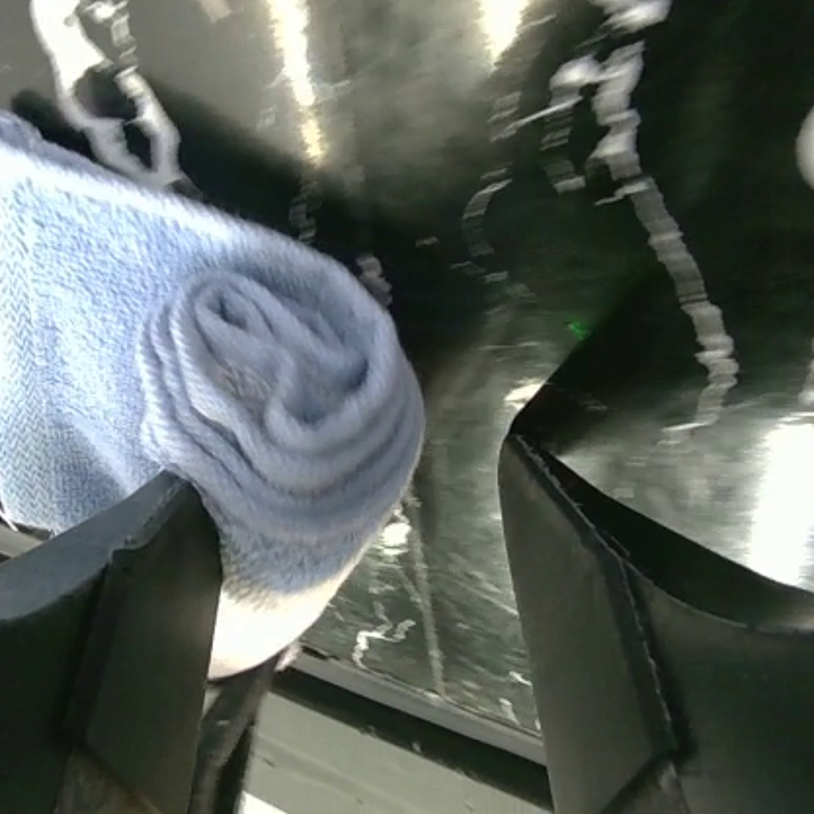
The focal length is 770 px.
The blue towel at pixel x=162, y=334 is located 47 mm from the end effector's fingertips.
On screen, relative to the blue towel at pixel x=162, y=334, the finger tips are lower.
